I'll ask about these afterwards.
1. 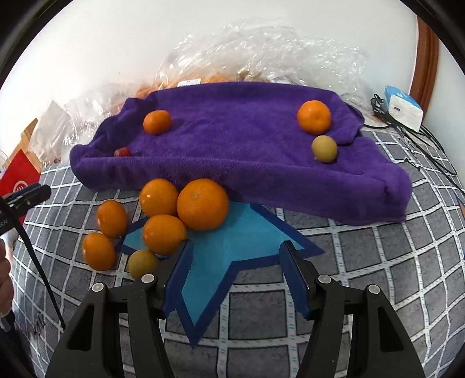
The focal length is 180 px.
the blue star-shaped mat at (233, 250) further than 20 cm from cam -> No
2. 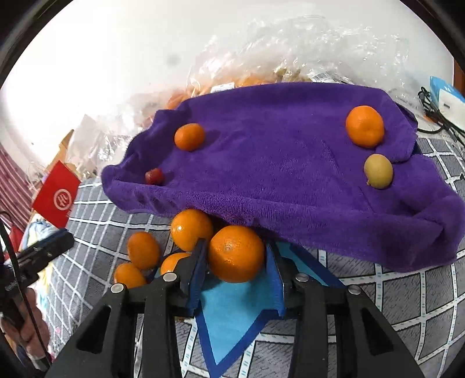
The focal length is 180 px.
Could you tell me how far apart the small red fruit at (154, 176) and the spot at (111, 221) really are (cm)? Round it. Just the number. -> 10
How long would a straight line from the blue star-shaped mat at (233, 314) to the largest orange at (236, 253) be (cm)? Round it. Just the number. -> 5
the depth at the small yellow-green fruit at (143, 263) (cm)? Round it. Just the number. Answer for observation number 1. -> 10
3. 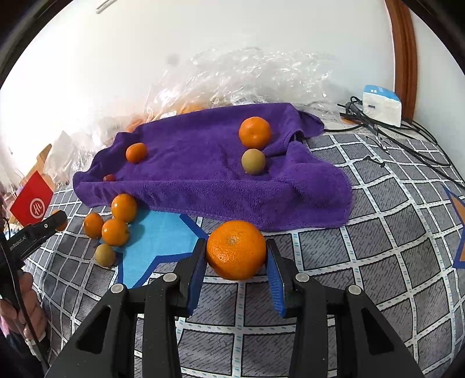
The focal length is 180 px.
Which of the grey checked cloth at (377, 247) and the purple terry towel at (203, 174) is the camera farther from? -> purple terry towel
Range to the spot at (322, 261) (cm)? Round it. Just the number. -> 12
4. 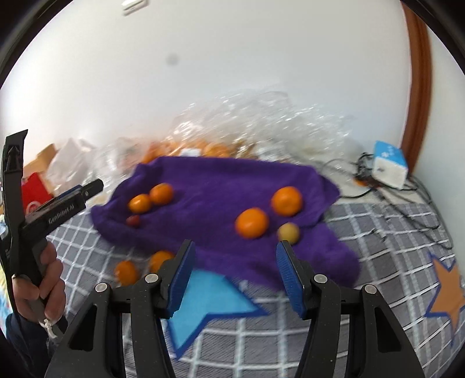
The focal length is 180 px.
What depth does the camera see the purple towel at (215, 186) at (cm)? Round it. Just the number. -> 33
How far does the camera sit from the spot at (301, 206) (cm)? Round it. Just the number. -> 26
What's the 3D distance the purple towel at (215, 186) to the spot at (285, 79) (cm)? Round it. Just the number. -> 31
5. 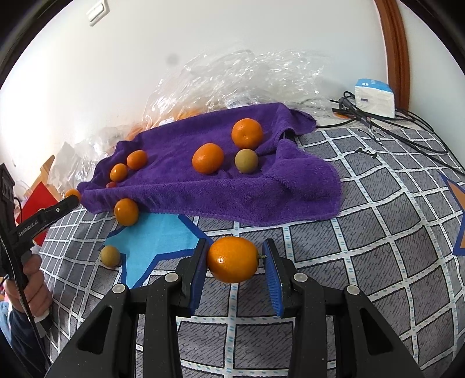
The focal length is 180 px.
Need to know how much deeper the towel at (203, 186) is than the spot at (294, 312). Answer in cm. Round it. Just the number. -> 9
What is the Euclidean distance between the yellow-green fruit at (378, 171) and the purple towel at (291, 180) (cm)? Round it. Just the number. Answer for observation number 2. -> 8
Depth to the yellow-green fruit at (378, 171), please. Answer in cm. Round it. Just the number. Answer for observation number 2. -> 10
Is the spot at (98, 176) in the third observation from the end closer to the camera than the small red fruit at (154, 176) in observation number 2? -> No
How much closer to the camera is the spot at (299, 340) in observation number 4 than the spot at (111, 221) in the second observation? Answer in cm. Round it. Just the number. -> 7
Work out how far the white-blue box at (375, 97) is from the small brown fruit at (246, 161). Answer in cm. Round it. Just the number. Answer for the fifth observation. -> 30
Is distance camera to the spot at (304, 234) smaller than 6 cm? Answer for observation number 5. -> No
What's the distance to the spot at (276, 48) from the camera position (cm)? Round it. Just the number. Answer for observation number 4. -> 30
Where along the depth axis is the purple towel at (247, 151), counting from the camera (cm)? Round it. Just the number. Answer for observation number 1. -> 18
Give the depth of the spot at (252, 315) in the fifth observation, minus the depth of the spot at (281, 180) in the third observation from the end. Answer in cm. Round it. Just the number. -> -3
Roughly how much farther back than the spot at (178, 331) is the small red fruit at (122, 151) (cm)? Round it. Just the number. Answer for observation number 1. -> 9
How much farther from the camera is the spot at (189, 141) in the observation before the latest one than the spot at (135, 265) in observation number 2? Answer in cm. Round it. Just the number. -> 28
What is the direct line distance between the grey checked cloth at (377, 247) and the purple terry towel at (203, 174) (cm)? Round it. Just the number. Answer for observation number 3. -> 20
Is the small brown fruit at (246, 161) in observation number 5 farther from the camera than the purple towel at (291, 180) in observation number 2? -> Yes
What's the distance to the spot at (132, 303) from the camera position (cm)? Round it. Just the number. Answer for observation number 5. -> 6
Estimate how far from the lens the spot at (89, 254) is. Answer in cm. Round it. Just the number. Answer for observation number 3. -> 16
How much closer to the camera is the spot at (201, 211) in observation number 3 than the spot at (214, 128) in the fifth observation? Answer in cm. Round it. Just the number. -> 15
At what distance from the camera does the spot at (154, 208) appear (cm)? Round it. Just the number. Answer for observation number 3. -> 19
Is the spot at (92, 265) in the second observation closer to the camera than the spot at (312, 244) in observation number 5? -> No
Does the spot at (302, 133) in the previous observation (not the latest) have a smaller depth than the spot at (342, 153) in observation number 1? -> No
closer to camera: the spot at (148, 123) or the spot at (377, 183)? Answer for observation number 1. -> spot at (377, 183)
